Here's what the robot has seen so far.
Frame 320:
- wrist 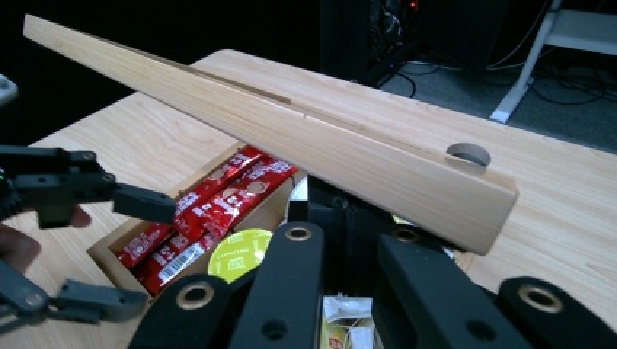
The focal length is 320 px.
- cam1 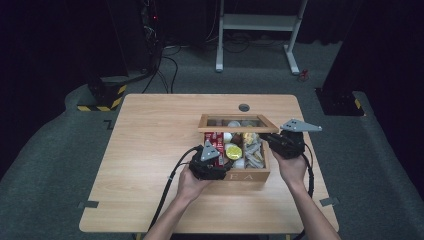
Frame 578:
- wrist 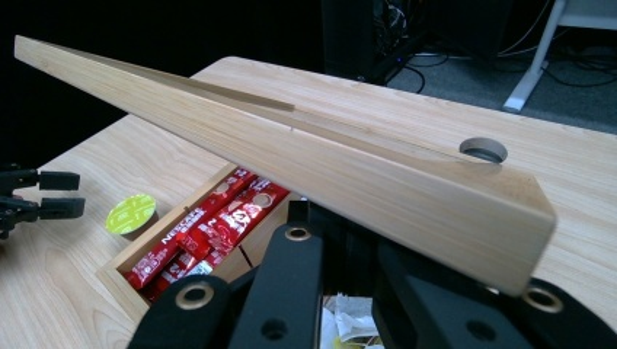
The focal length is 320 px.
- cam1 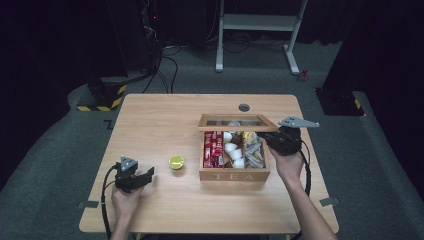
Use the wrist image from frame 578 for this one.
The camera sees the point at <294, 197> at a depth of 26.9 cm.
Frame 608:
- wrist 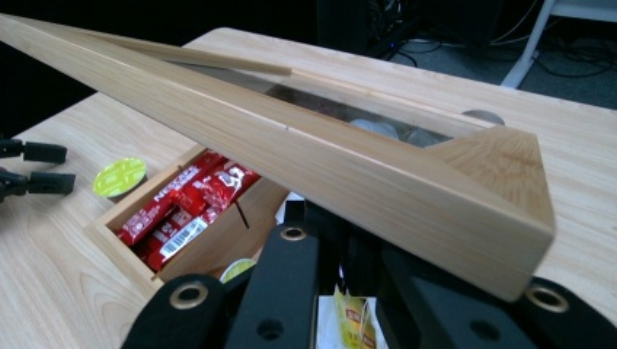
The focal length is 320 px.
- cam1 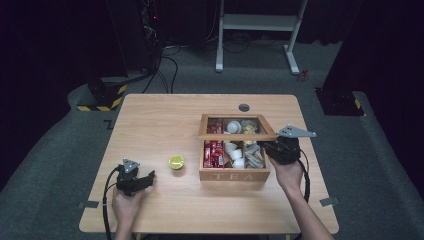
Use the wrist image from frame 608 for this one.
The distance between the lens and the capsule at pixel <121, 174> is 31.6 cm.
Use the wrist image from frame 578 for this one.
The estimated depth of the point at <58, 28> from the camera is 73.6 cm.
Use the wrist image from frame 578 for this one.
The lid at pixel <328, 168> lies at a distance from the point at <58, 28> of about 95.4 cm.
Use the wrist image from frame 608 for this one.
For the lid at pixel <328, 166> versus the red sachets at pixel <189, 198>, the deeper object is the red sachets.
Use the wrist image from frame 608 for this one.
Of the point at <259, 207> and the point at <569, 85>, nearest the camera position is the point at <259, 207>.
